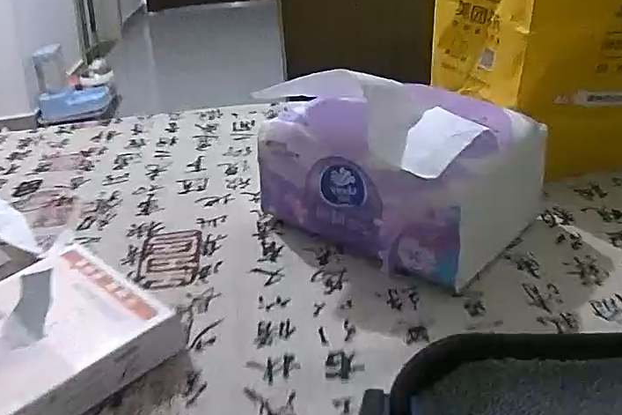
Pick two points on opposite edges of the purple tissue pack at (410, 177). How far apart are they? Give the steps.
Physical size ≈ 15.8 cm
Edges: (258, 132), (536, 215)
Size in the image = √((536 − 258)² + (215 − 132)²) = 290 px
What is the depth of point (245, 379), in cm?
26.6
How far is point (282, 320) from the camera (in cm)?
30.1
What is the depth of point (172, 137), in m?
0.482
